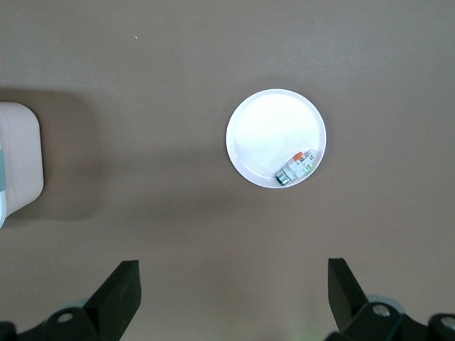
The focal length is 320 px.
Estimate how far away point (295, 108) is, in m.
0.591
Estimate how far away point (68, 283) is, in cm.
66.4
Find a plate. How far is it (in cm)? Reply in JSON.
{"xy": [276, 123], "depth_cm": 59.8}
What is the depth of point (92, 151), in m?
0.617
